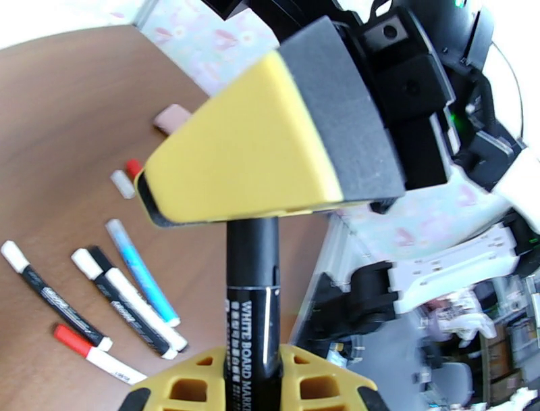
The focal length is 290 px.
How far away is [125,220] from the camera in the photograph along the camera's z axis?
313 mm

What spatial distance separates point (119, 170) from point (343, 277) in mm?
446

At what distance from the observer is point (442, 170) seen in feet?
0.260

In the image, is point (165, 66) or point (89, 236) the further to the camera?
point (165, 66)

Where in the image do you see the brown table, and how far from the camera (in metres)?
[60,101], 0.317 metres

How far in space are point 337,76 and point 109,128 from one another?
38.9 cm

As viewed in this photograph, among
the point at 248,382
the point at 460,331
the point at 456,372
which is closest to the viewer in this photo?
the point at 248,382

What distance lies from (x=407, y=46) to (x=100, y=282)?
0.978 ft

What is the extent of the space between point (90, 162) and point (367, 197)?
13.84 inches

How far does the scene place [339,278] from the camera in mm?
531

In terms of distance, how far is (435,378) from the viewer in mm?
603

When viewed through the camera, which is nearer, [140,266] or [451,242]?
[140,266]

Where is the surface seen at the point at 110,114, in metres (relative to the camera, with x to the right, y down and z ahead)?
(-0.223, -0.152, 0.372)

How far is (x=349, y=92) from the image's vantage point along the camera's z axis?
63 millimetres

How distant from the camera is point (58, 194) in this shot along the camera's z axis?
10.48 inches

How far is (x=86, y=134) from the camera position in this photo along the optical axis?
327 millimetres

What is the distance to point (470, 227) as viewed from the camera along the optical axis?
54.3 centimetres

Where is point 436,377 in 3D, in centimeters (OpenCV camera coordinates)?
(55.4, 49.9, 61.5)
